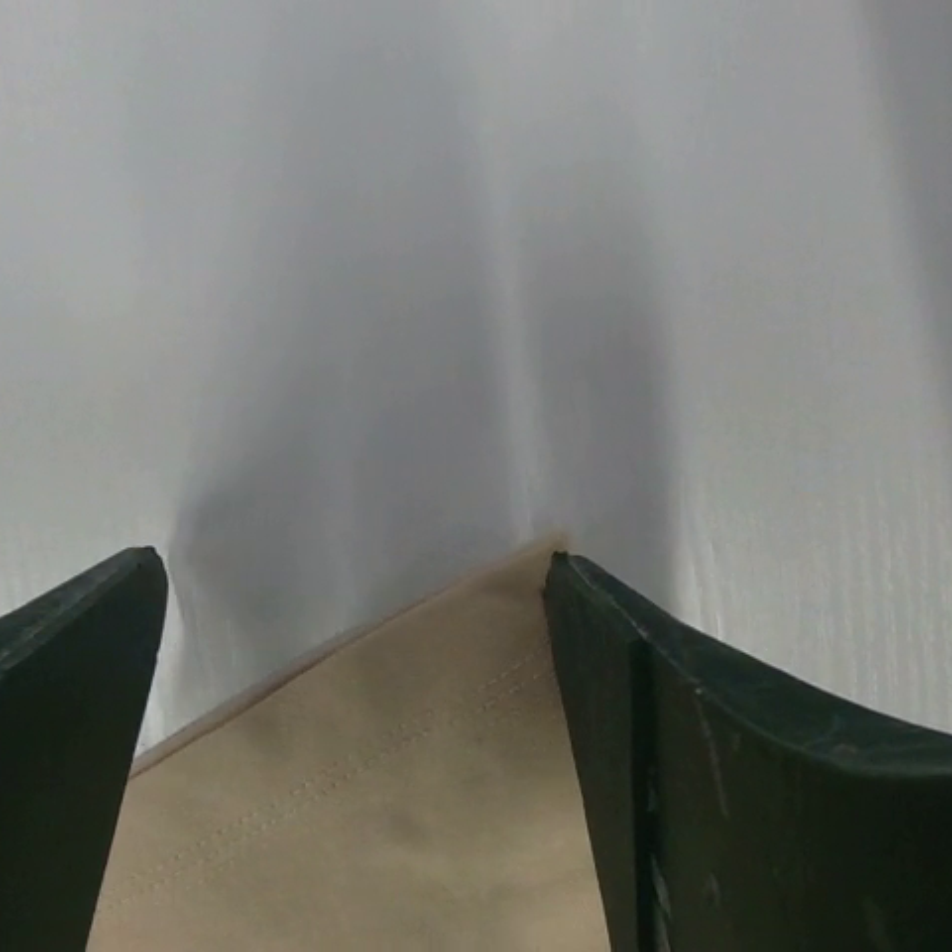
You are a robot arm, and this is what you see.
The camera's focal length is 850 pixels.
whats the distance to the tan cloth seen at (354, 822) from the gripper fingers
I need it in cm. The tan cloth seen at (354, 822) lies roughly 5 centimetres from the fingertips.
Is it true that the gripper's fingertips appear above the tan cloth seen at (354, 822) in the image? Yes.
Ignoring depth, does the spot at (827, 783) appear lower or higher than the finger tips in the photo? The spot at (827, 783) is lower in the photo.
